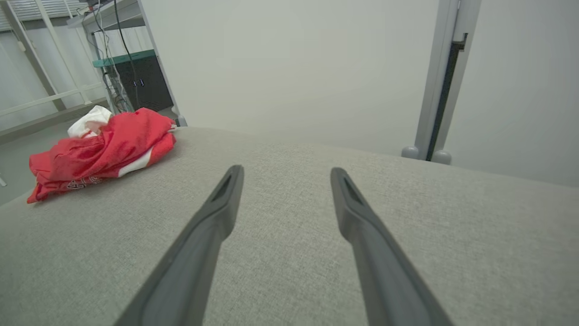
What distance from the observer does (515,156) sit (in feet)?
1.476

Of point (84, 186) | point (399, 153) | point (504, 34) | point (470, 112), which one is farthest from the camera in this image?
point (399, 153)

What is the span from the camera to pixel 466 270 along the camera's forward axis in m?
0.159

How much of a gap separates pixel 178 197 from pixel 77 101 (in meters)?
3.065

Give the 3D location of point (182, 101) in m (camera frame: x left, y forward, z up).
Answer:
(0.466, 0.979, 0.266)

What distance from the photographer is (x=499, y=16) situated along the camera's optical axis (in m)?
0.367

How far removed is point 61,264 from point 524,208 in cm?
46.5

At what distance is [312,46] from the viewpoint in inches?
22.36

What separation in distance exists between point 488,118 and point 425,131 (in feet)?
0.398

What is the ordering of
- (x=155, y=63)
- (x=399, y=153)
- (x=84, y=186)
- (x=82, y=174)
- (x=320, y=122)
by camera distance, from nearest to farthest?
(x=82, y=174)
(x=84, y=186)
(x=399, y=153)
(x=320, y=122)
(x=155, y=63)

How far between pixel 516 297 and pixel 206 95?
947mm

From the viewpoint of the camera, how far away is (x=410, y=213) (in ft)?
0.698

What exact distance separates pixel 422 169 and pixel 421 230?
4.83 inches

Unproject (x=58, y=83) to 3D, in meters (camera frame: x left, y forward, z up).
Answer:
(2.349, 2.156, 0.794)

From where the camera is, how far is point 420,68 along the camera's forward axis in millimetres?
471

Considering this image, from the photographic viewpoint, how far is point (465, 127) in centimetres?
47.9

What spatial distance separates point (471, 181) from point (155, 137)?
450 millimetres

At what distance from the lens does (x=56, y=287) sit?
18.9 centimetres

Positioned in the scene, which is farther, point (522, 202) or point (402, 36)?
point (402, 36)

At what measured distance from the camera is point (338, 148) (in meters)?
0.368

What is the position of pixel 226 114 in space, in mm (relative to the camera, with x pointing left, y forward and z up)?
(240, 870, 185)

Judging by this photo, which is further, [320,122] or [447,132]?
[320,122]

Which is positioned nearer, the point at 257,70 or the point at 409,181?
the point at 409,181
